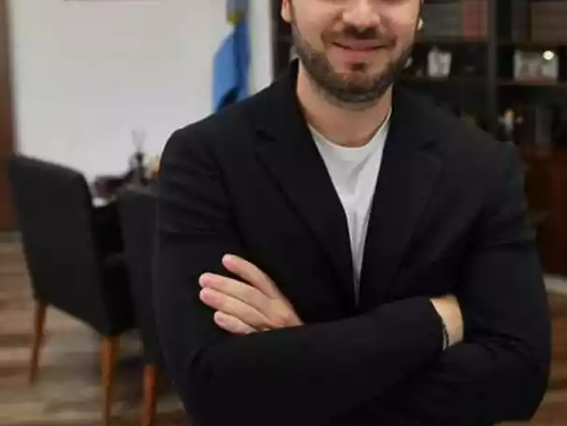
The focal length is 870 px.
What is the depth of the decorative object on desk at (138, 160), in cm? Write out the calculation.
Endpoints: (136, 129), (140, 184)
True size ≈ 25.0 cm
Size in the image = √((140 - 136)² + (184 - 129)²) = 55 px
Distance = focal length · true size / size in the image = 870 · 25.0 / 55 = 395.5 cm
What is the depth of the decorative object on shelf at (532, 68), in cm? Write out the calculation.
Endpoints: (512, 65), (558, 65)
True size ≈ 24.6 cm
Size in the image = 558 - 512 = 46 px
Distance = focal length · true size / size in the image = 870 · 24.6 / 46 = 465.3 cm
